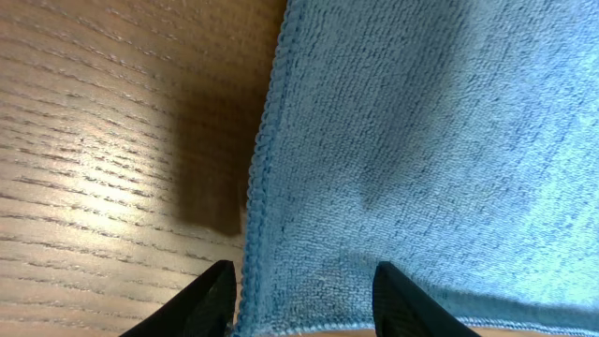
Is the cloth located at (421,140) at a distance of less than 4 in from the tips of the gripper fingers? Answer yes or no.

yes

